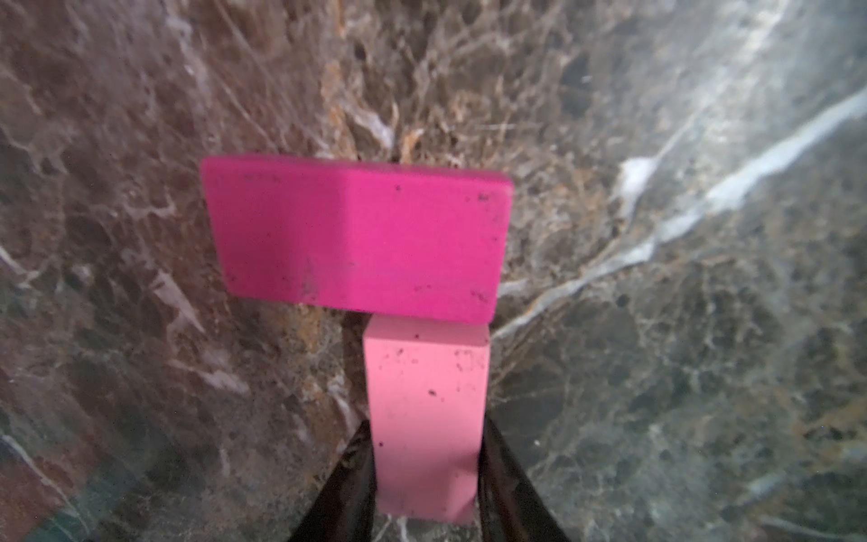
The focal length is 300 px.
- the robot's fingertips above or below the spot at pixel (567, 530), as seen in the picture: above
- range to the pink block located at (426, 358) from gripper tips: 40 mm
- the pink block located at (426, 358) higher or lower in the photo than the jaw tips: higher
